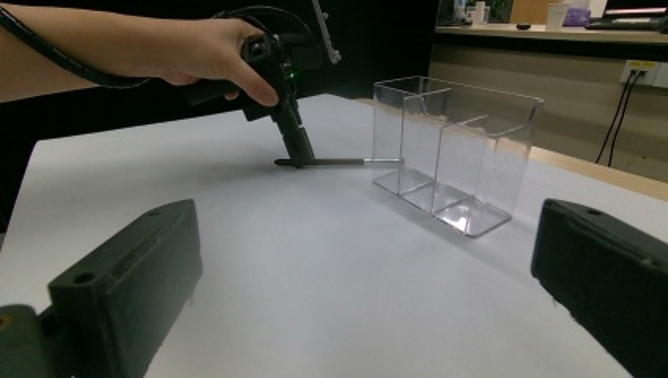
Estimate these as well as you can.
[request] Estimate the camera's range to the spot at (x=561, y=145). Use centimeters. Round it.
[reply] 136 centimeters
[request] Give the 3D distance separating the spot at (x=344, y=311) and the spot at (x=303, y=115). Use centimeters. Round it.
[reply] 42 centimeters
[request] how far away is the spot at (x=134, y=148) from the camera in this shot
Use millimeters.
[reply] 459 millimeters
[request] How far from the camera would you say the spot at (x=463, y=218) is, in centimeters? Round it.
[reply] 26 centimeters
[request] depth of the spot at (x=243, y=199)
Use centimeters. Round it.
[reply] 33 centimeters
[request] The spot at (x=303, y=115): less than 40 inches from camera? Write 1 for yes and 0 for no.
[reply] 1
